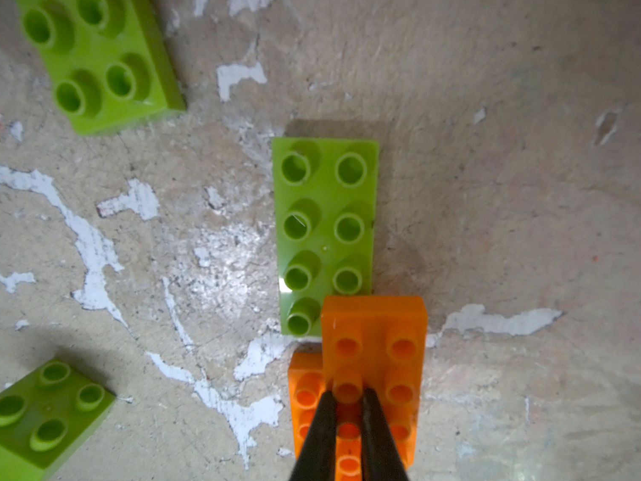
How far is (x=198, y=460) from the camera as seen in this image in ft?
0.478

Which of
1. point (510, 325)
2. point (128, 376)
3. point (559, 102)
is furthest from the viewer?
point (128, 376)

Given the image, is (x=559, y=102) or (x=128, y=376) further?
(x=128, y=376)

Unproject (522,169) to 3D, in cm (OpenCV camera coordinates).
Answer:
(6.5, -2.1, 8.6)

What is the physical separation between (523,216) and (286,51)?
90 mm

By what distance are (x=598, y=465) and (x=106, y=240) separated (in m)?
0.224

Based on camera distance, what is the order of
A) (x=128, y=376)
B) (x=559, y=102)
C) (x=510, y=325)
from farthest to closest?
(x=128, y=376), (x=510, y=325), (x=559, y=102)

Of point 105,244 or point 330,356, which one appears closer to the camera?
point 330,356

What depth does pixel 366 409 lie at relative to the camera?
0.082m

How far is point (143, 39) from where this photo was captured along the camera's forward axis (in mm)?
83

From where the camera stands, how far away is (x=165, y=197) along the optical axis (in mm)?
107

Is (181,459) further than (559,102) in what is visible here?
Yes

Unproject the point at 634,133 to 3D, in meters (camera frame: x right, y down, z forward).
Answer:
(0.096, -0.030, 0.079)

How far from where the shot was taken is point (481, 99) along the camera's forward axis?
3.25 inches

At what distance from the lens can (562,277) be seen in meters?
0.094

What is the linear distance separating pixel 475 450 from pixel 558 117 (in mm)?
129

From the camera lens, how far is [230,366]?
12.6 cm

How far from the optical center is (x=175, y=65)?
9.3 cm

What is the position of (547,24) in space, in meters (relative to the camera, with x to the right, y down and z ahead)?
(0.064, -0.056, 0.075)

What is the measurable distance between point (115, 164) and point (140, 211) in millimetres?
16

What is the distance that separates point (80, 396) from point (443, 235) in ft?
0.521

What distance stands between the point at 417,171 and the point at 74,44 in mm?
103

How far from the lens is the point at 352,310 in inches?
3.33
